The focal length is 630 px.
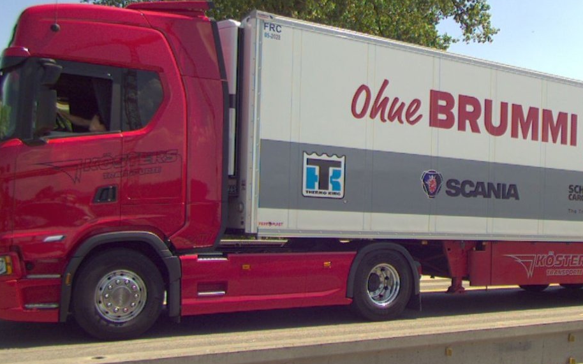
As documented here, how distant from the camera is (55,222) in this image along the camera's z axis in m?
7.28

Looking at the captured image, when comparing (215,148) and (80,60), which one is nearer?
(80,60)

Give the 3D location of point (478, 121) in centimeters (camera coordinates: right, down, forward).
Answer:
(305, -95, 1013)

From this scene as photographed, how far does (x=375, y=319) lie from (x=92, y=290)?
378 cm

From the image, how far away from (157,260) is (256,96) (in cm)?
246

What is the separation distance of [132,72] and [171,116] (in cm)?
66

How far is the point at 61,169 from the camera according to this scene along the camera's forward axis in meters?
7.28

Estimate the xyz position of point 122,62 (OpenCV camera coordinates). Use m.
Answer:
(-1.96, -1.33, 7.62)

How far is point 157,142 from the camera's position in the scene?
778cm

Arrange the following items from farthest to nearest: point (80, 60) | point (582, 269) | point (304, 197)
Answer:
1. point (582, 269)
2. point (304, 197)
3. point (80, 60)

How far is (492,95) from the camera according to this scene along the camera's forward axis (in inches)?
396

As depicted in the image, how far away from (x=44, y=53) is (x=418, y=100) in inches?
206

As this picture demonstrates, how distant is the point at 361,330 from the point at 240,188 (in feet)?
7.92

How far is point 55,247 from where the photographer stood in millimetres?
7242

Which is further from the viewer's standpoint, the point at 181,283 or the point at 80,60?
the point at 181,283

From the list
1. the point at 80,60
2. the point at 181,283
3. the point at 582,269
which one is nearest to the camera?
the point at 80,60

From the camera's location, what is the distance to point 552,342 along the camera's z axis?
5612 mm

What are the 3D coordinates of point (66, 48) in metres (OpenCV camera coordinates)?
(-2.55, -1.45, 7.44)

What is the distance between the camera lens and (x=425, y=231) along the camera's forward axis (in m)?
9.50

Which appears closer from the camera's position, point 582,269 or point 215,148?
point 215,148

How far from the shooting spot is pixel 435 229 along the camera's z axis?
9607 mm

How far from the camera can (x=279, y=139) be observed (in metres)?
8.40

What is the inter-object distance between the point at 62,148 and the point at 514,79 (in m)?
7.15
